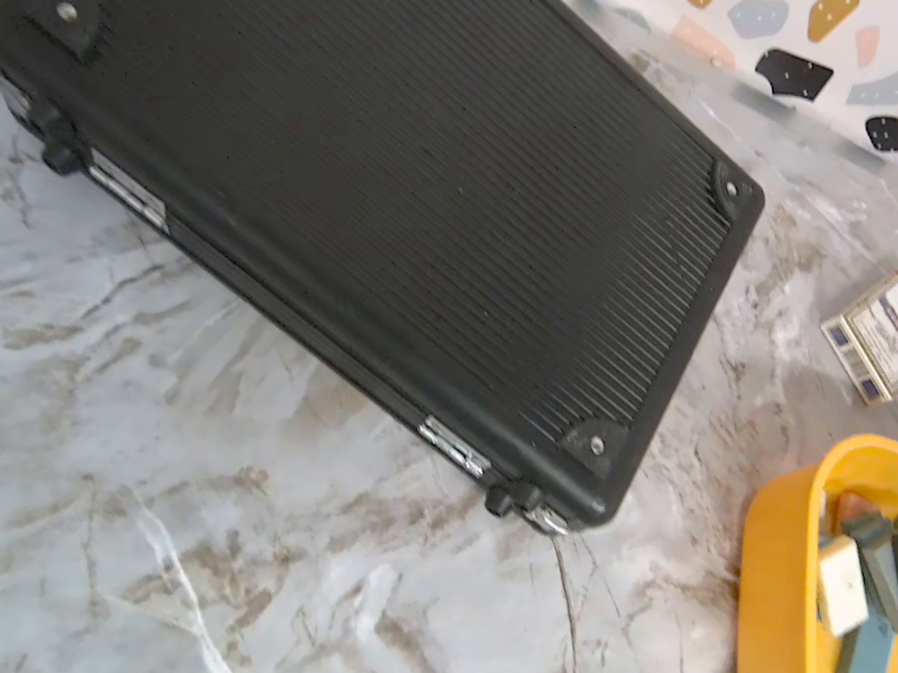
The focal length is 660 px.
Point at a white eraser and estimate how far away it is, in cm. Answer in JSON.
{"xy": [838, 563], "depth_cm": 34.0}
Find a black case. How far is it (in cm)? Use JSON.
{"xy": [304, 66], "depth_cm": 27.2}
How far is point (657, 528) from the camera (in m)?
0.345
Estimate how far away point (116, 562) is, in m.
0.254
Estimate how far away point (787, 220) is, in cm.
44.4
